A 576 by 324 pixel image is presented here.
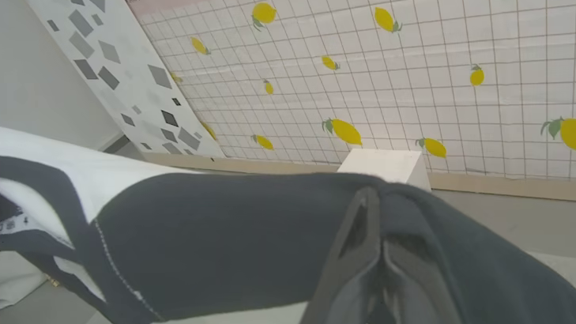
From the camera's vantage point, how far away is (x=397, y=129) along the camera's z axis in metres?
0.969

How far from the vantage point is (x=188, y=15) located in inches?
43.47

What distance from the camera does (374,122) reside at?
0.993 metres

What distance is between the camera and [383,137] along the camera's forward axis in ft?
3.330

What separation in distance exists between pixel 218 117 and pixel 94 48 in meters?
0.487

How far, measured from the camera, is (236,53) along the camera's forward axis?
109.9 centimetres

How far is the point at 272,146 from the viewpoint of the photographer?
4.246ft

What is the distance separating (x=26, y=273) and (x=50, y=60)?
88.3 centimetres

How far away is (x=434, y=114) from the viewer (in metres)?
0.879

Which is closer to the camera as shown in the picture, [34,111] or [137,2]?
[137,2]

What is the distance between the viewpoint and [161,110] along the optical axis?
148.7 centimetres

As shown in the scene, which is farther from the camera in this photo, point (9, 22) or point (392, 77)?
point (9, 22)

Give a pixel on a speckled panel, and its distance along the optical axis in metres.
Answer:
(84, 15), 1.352 metres

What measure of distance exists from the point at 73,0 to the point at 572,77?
55.37 inches

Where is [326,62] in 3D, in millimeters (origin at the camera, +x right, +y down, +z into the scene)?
(96, -245, 953)

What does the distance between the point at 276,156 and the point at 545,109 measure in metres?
0.829

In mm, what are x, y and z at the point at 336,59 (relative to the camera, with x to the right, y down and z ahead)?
(117, -246, 931)
